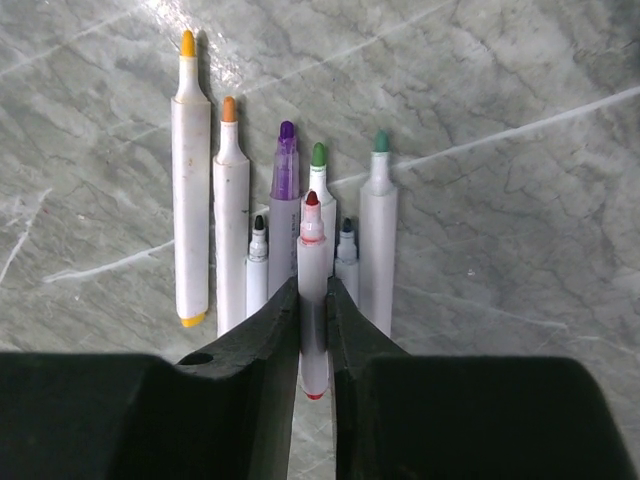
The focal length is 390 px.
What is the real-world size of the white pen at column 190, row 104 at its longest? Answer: 111 mm
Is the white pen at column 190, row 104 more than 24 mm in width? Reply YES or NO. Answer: NO
